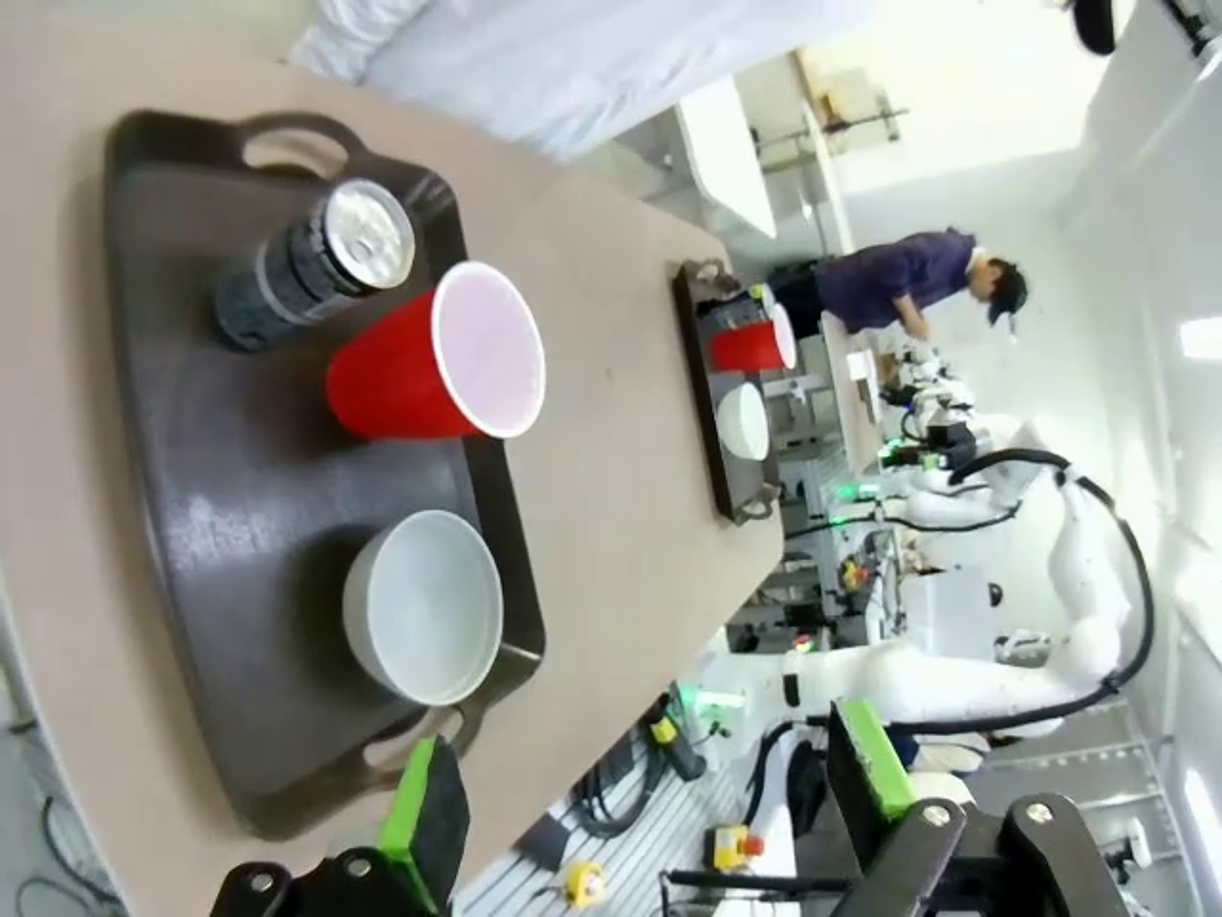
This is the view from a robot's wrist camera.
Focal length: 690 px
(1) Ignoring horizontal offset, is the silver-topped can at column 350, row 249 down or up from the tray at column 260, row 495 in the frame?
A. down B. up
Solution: B
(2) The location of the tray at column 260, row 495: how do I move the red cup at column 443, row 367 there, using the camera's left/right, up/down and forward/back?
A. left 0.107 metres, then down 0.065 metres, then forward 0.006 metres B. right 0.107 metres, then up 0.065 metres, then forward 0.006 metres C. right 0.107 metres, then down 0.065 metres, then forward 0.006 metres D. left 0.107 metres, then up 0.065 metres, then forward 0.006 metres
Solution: A
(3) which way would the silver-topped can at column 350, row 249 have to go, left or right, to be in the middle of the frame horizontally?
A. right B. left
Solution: A
